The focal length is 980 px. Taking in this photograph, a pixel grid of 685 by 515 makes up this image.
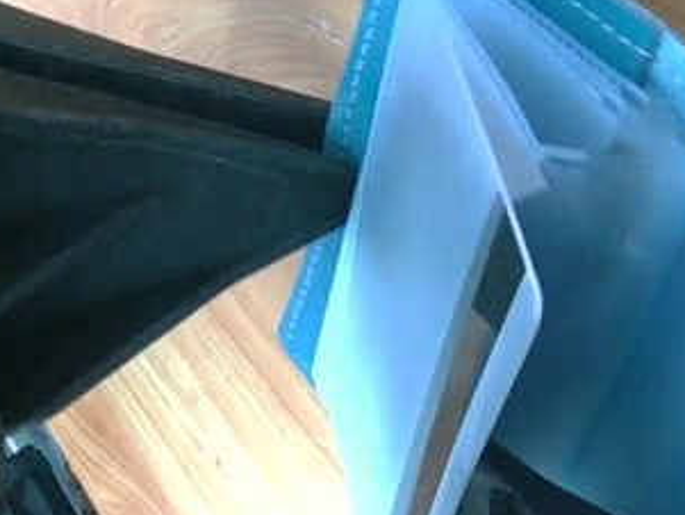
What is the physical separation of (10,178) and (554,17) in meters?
0.083

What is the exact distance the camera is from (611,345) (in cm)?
13.1

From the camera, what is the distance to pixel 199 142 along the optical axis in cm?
15.9

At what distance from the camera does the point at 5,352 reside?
0.162 m

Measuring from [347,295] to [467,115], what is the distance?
0.050 metres

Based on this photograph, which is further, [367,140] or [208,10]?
[208,10]

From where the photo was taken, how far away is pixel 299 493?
0.724 ft

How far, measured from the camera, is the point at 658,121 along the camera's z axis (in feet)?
0.412

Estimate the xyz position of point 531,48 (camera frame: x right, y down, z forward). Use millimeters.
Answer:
(25, -28, 135)

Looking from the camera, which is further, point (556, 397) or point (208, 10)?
point (208, 10)

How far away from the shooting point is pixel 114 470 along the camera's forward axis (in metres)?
0.306

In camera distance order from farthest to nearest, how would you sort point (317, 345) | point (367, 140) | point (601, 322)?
point (317, 345) > point (367, 140) > point (601, 322)

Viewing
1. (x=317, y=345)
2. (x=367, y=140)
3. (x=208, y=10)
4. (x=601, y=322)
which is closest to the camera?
(x=601, y=322)

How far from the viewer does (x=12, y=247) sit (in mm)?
154

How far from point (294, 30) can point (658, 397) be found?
0.343ft

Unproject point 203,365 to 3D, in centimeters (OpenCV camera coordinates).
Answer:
(-3.6, 2.8, 24.8)

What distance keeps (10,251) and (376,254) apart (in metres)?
0.059

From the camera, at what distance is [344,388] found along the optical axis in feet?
0.579

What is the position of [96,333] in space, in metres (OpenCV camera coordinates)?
(-0.043, 0.013, 0.169)

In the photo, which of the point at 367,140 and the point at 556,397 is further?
the point at 367,140

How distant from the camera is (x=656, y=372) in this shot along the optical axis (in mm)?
128

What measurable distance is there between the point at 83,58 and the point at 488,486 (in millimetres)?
94

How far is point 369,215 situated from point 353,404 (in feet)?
0.110
